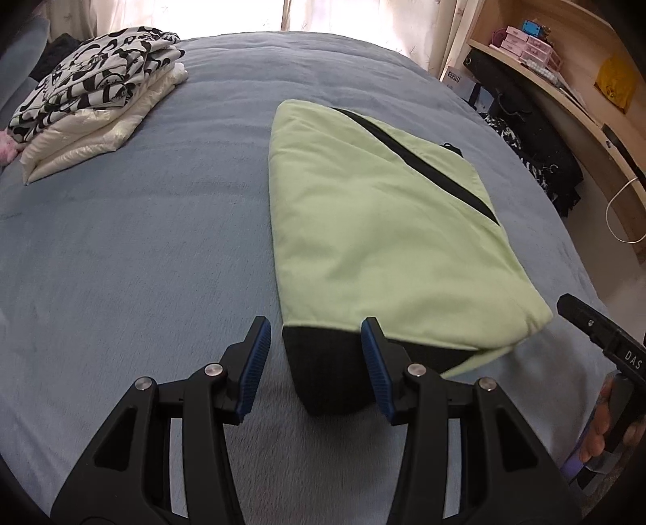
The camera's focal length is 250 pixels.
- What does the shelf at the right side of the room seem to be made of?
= It seems to be made of light-coloured wood or a wood-look board.
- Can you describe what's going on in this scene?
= A robot-style gripper with two black jaws is held over a bed with a greyish-blue cover, facing a folded light green fabric item with black trim. A folded black-and-white patterned blanket with a cream side sits at the far left, and a wooden shelf with assorted small things stands on the right. Part of a person's hand holding another black device shows at the right edge, and curtains let in light at the back.
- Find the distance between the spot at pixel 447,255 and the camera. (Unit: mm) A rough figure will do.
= 208
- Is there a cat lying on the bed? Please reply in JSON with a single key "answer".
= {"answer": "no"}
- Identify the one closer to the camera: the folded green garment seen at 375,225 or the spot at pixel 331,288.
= spot at pixel 331,288
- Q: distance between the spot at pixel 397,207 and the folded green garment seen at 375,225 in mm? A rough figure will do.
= 39
